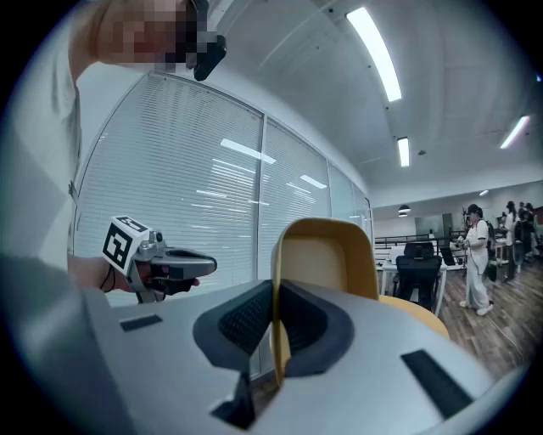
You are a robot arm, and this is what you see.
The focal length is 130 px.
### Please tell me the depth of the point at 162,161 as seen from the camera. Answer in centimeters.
56.0

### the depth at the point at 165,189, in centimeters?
57.1

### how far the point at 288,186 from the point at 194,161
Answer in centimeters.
78.5

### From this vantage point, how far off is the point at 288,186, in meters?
1.160

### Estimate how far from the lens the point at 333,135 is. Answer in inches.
88.7

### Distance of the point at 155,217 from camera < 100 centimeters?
Yes

